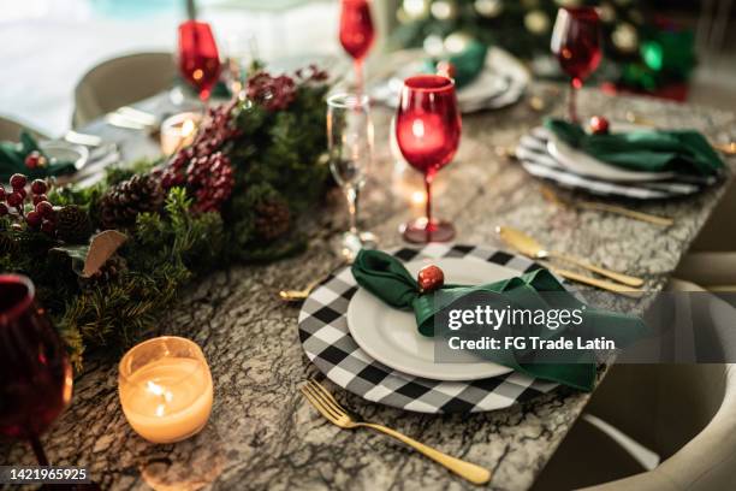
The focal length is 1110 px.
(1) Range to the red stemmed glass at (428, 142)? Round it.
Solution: Depth: 56 inches.
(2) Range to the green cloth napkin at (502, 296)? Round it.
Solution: Depth: 48 inches.
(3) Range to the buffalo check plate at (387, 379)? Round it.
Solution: Depth: 46 inches.
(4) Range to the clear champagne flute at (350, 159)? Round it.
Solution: Depth: 56 inches.
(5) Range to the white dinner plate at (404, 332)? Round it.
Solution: Depth: 49 inches.
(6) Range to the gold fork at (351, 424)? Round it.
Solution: Depth: 45 inches.
